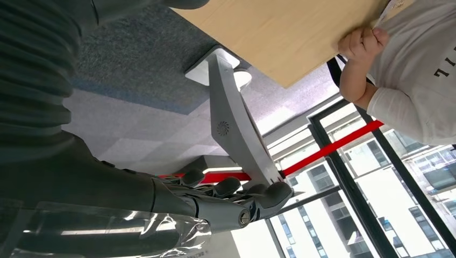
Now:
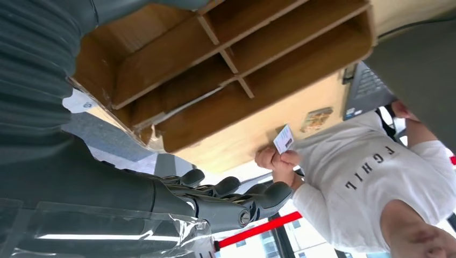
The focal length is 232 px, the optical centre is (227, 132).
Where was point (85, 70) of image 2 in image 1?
out of view
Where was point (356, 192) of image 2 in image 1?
[448, 78]
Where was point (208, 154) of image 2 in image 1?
[280, 59]
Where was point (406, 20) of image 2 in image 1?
out of view
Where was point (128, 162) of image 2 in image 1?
[181, 115]
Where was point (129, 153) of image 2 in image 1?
[180, 107]
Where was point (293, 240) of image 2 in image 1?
[350, 167]
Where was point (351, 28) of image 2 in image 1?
out of view
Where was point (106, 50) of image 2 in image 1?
out of view
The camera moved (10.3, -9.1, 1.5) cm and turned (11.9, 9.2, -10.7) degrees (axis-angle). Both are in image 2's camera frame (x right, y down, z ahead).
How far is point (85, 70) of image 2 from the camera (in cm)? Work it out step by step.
Same point in image 1: out of view, so can't triangulate
Depth by eye ≈ 18.0 cm
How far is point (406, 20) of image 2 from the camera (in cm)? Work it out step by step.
Same point in image 1: out of view, so can't triangulate
Depth by eye ≈ 33.8 cm
